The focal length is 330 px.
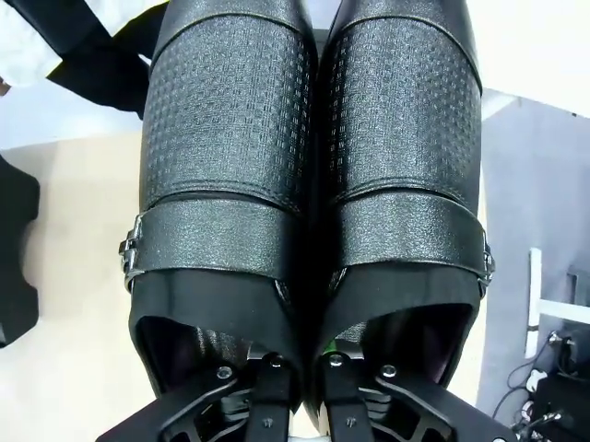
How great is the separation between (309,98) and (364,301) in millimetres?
74

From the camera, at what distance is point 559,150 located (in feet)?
3.97

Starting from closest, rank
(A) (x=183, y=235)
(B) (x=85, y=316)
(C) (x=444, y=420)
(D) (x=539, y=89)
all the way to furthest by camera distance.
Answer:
(C) (x=444, y=420) → (A) (x=183, y=235) → (B) (x=85, y=316) → (D) (x=539, y=89)

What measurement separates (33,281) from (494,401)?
5.206 feet

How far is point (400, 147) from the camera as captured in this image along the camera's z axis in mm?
102

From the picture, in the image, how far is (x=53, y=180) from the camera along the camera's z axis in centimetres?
30.1

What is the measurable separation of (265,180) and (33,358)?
1.273 feet

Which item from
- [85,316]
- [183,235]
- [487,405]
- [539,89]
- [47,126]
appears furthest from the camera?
[487,405]

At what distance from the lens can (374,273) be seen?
0.317 ft

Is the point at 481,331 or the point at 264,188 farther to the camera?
the point at 481,331

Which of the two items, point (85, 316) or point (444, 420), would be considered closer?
point (444, 420)

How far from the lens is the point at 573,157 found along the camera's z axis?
121.4cm

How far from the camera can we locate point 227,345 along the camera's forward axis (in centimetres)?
12.2

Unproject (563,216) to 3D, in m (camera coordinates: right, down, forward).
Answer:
(1.239, -0.050, 1.190)

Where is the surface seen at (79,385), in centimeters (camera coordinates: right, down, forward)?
(-23.8, 17.4, 28.4)

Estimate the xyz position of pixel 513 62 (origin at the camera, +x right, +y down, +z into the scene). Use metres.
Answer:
(0.297, -0.225, 0.346)

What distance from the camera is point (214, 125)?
0.10 metres

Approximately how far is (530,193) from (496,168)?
216 mm

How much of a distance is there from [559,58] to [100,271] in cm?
68.4

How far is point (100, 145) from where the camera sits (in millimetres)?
306

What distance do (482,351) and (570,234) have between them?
1405 millimetres

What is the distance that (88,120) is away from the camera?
947 mm

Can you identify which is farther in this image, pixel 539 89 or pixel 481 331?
pixel 539 89
